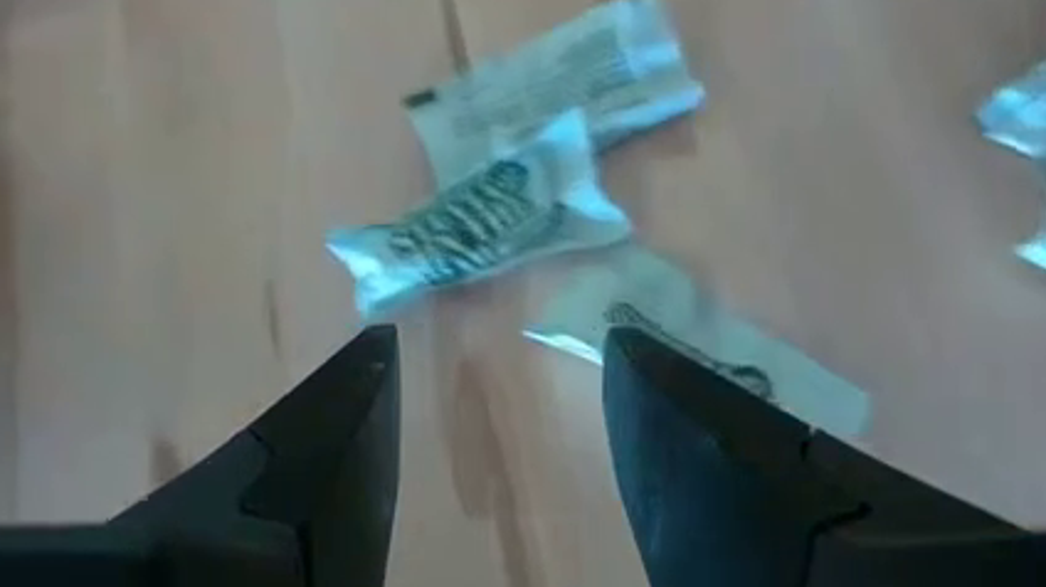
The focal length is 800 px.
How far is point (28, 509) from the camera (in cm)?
17.3
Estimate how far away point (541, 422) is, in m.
0.159
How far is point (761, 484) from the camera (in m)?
0.065
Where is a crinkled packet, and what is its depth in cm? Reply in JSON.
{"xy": [526, 210], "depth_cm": 16.8}
